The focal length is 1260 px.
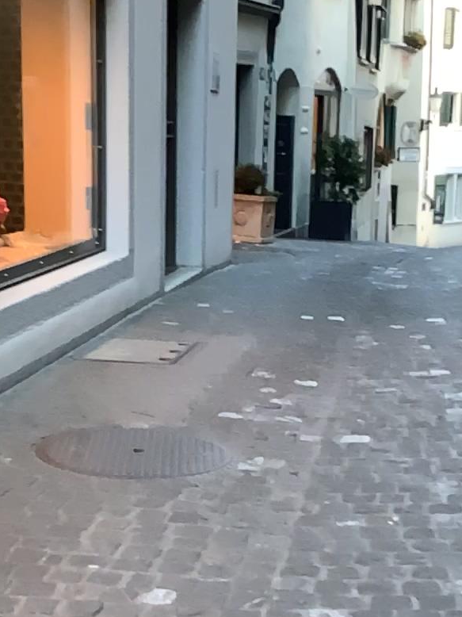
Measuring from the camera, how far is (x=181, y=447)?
457 centimetres

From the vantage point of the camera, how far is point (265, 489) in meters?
4.10

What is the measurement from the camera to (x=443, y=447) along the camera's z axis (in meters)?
4.56

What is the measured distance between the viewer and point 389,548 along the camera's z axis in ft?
11.5

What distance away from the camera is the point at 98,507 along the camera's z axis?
12.8ft
